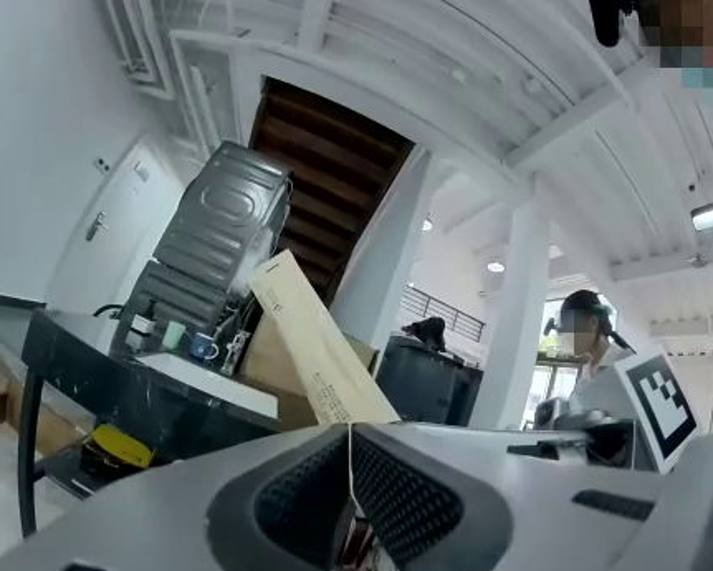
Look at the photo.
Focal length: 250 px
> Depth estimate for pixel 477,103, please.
146.1 cm
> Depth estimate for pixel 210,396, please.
52.1 cm
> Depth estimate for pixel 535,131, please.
144.7 cm
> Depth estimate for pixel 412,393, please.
145.3 cm
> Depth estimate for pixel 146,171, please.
222.9 cm
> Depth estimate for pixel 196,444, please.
42.8 cm
